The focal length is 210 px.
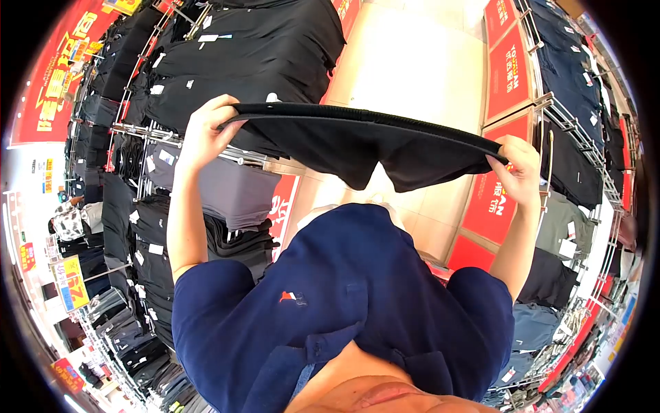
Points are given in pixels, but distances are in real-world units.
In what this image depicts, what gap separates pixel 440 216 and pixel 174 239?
1.482 meters

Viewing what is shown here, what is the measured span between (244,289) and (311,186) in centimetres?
127.3

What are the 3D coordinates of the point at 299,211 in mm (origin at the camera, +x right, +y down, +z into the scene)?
(-188, 32, 1446)

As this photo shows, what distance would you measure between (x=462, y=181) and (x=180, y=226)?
1.570 metres

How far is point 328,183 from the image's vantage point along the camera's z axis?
1.548 m

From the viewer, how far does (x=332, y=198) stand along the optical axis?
1535 mm

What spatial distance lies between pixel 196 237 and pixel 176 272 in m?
0.085

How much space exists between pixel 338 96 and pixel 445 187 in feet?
3.241

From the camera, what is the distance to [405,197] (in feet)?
4.349

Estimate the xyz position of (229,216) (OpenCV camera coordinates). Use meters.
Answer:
(-0.347, 0.034, 0.697)

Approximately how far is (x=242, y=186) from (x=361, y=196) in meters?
0.885

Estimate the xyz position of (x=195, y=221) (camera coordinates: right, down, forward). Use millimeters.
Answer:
(-234, 26, 321)

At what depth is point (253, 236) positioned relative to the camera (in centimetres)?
85.7

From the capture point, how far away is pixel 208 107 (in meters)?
0.246

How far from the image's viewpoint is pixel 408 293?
256mm

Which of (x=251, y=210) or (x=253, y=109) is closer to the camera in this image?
(x=253, y=109)

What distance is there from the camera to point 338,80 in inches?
51.78

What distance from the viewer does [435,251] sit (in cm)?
130.2

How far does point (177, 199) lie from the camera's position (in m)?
0.280
